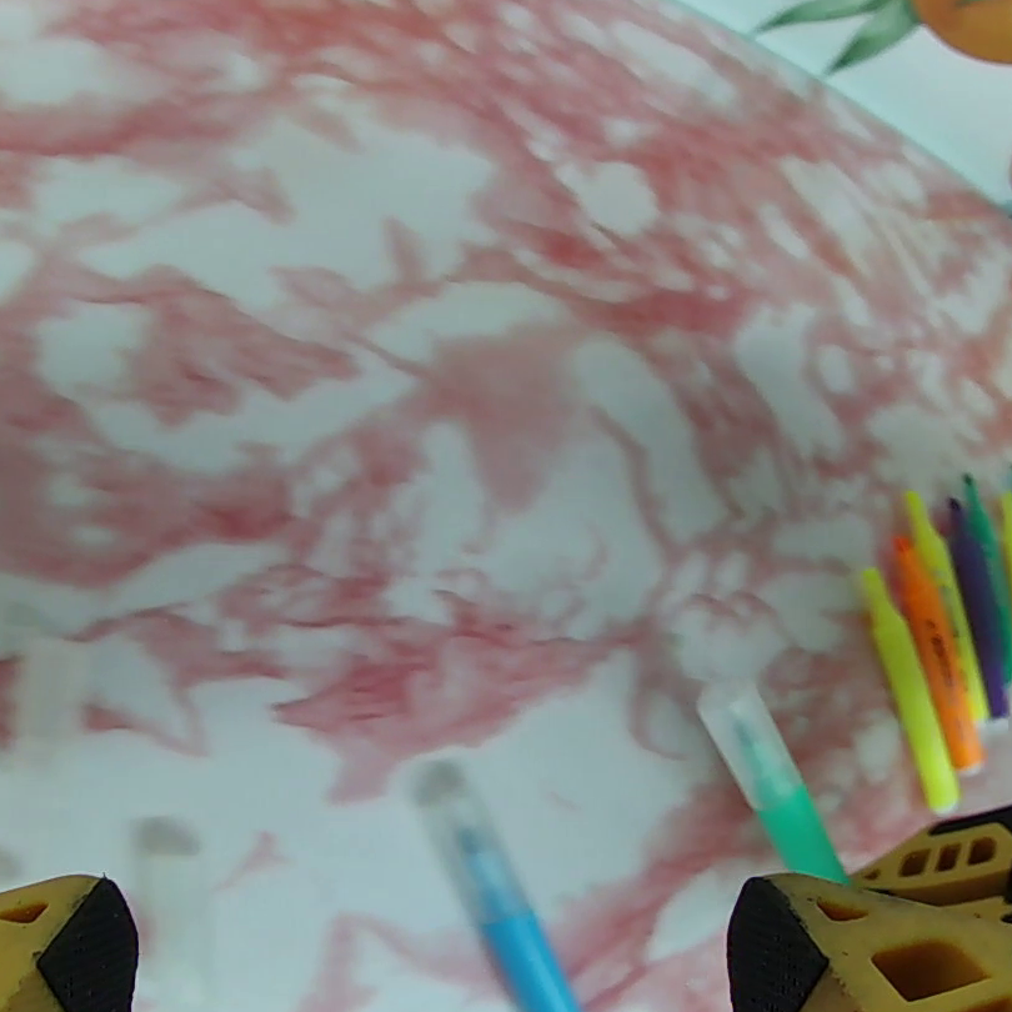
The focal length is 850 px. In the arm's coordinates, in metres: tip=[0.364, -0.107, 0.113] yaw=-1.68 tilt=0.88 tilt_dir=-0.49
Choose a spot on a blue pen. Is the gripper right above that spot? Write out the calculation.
Blue pen: pixel (462, 830)
Spot straight below the gripper: (196, 840)
Gap right in the image ≈ 0.071 m
Gap up in the image ≈ 0.002 m
Image right, in the arm's axes = (cos(yaw), sin(yaw)) = (cos(-1.68), sin(-1.68)) = (-0.109, -0.994)
Image up, in the arm's axes = (-sin(yaw), cos(yaw)) = (0.994, -0.109)
Move = gap right × image right + gap up × image up = 0.071 × (-0.109, -0.994) + 0.002 × (0.994, -0.109) = (-0.006, -0.071) m
Goal = tip + move = (0.364, -0.107) + (-0.006, -0.071) = (0.358, -0.178) m
Length of the move = √((-0.006)² + (-0.071)²) = 0.071 m
Lined up (within 0.02 m)? 0.071 ≥ 0.02, so no
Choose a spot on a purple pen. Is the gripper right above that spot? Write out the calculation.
Purple pen: pixel (973, 577)
Spot straight below the gripper: (196, 840)
Gap right in the image ≈ 0.366 m
Gap up in the image ≈ 0.093 m
Image right, in the arm's axes = (cos(yaw), sin(yaw)) = (cos(-1.68), sin(-1.68)) = (-0.109, -0.994)
Image up, in the arm's axes = (-sin(yaw), cos(yaw)) = (0.994, -0.109)
Move = gap right × image right + gap up × image up = 0.366 × (-0.109, -0.994) + 0.093 × (0.994, -0.109) = (0.053, -0.374) m
Goal = tip + move = (0.364, -0.107) + (0.053, -0.374) = (0.417, -0.481) m
Length of the move = √(0.053² + (-0.374)²) = 0.378 m
Lined up (within 0.02 m)? 0.378 ≥ 0.02, so no
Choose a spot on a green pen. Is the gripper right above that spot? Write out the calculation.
Green pen: pixel (978, 519)
Spot straight below the gripper: (196, 840)
Gap right in the image ≈ 0.385 m
Gap up in the image ≈ 0.127 m
Image right, in the arm's axes = (cos(yaw), sin(yaw)) = (cos(-1.68), sin(-1.68)) = (-0.109, -0.994)
Image up, in the arm's axes = (-sin(yaw), cos(yaw)) = (0.994, -0.109)
Move = gap right × image right + gap up × image up = 0.385 × (-0.109, -0.994) + 0.127 × (0.994, -0.109) = (0.084, -0.397) m
Goal = tip + move = (0.364, -0.107) + (0.084, -0.397) = (0.448, -0.504) m
Length of the move = √(0.084² + (-0.397)²) = 0.406 m
Lined up (within 0.02 m)? 0.406 ≥ 0.02, so no
